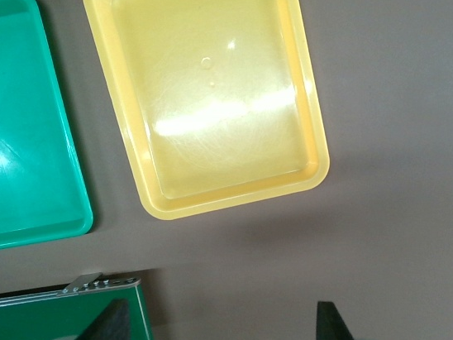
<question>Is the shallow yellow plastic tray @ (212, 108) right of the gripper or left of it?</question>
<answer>Left</answer>
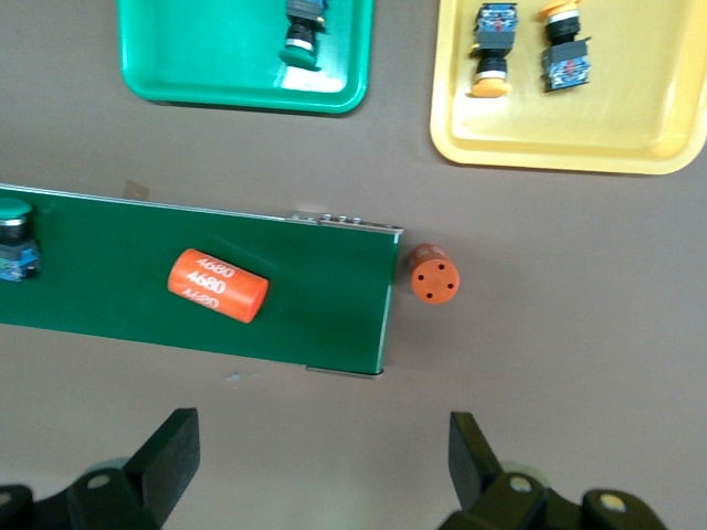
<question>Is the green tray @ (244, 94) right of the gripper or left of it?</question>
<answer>Left</answer>
